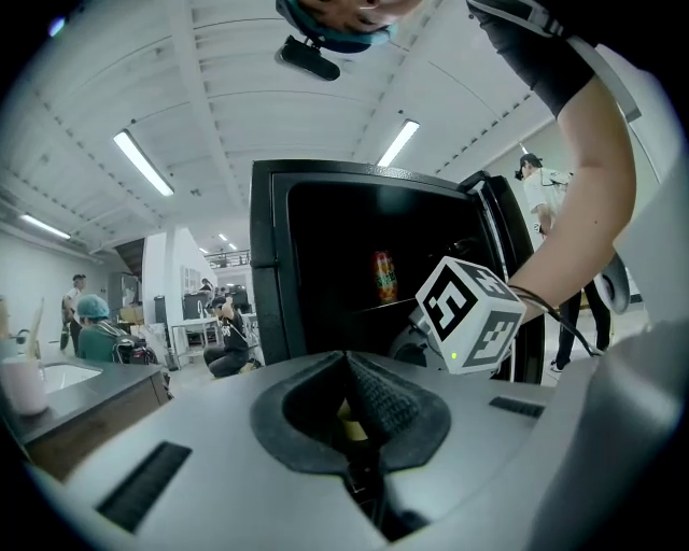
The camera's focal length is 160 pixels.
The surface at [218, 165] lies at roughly 1.96 meters from the camera.
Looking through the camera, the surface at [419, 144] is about 2.43 meters away.
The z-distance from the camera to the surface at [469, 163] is 2.42 meters.
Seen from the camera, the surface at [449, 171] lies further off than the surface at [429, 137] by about 0.68 meters.
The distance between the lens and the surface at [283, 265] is 0.16 meters.
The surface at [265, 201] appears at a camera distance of 0.16 meters.
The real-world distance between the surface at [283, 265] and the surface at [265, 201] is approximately 0.08 meters.
